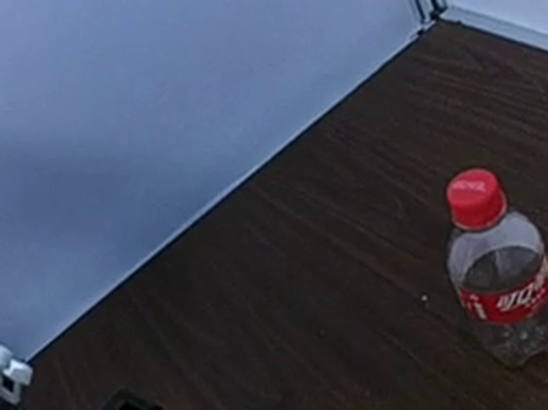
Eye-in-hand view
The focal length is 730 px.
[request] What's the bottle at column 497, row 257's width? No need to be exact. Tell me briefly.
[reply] 6 cm or so.
